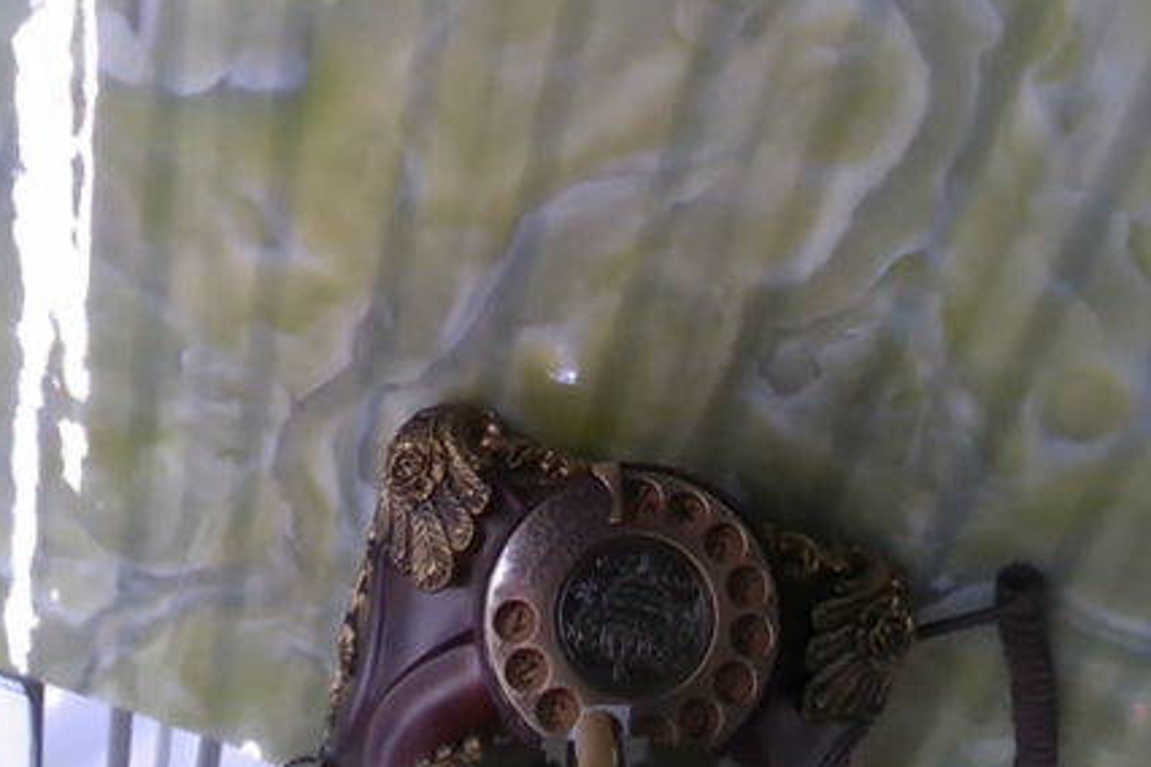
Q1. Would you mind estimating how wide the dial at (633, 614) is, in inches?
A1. 3.2 inches

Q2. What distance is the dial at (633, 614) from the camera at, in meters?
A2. 0.339 meters

